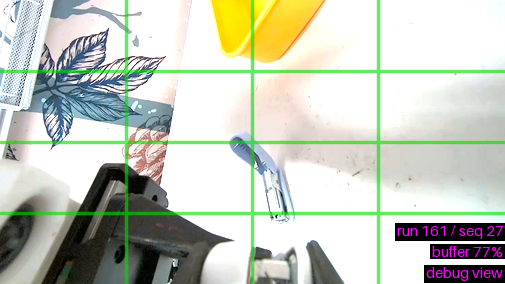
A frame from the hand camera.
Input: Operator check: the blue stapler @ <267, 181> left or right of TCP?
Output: Right, no doubt.
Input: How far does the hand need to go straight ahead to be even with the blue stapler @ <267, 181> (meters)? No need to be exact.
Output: 0.14 meters along the approach axis.
